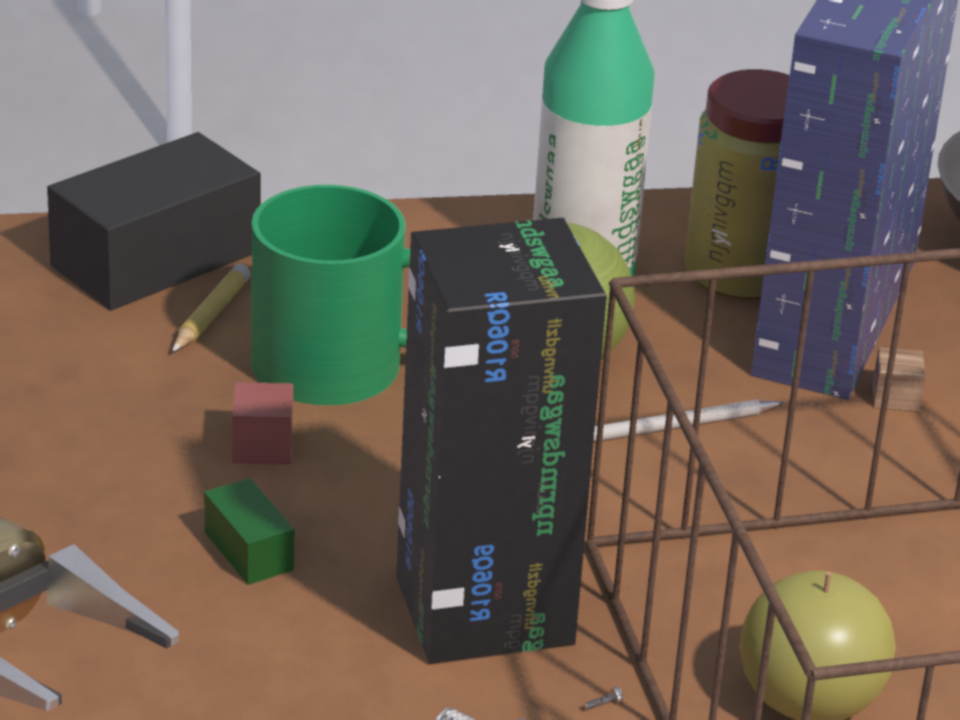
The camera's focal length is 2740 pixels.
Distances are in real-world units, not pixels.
[request] How far is the spot at pixel 944,689 to the spot at pixel 40,155? Tell me briefly.
[reply] About 6.7 feet apart.
[request] Work out how far the bolt @ 612,696 is from the camera's viewpoint. Tell me briefly.
[reply] About 4.1 feet.
[request] nearer the camera? the spot at pixel 40,155 or the box @ 152,219
Tell me briefly.
[reply] Going with the box @ 152,219.
[request] checking depth order, the jar @ 736,177 or the spot at pixel 944,689 nearer the camera? Answer in a sentence.
[reply] That would be the spot at pixel 944,689.
